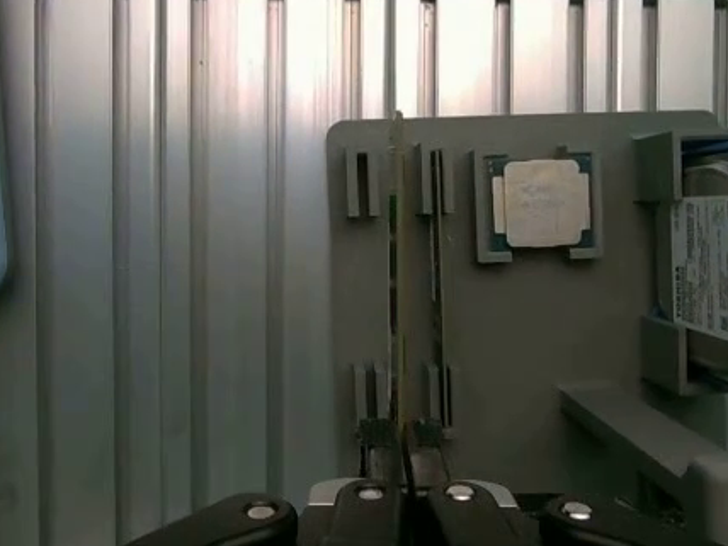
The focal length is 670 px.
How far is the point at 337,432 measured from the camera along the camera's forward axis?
354 mm

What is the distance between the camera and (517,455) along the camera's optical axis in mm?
355

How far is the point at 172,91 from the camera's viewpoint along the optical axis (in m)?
0.34

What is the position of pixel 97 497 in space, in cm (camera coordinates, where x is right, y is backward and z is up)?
(-13.9, -35.4, -11.7)

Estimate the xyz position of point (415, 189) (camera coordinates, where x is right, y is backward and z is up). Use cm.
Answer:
(2.6, -34.0, 4.3)

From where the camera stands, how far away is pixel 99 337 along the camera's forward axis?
34.7 cm

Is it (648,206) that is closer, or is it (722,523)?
(722,523)

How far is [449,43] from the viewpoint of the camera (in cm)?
34.6

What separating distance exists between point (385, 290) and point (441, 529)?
9.72 inches

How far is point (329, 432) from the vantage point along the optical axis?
0.36 meters

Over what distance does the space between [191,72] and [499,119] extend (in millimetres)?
162

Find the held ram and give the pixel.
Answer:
(400,274)

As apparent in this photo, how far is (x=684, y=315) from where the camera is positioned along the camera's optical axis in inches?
12.62

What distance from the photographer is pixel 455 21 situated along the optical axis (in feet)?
1.13

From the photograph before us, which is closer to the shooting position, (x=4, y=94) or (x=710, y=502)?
(x=710, y=502)

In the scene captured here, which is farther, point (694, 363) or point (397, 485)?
point (694, 363)

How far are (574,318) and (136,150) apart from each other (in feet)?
0.80

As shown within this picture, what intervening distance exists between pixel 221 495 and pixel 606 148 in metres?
0.27
